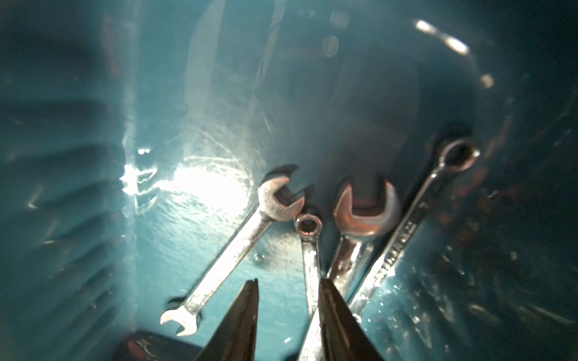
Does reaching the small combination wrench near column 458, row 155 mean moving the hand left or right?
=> right
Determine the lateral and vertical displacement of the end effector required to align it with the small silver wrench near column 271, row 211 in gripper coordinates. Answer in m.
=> 0.007 m left and 0.034 m up
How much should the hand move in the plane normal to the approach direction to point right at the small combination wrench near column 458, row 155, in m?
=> 0.063 m right and 0.061 m up
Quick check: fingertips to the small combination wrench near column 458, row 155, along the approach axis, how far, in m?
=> 0.008 m
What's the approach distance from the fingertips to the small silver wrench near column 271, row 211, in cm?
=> 1.3 cm
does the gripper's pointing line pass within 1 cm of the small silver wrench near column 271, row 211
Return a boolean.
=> false
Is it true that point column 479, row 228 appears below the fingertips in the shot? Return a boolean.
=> false
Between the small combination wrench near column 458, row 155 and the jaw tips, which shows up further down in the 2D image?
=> the jaw tips
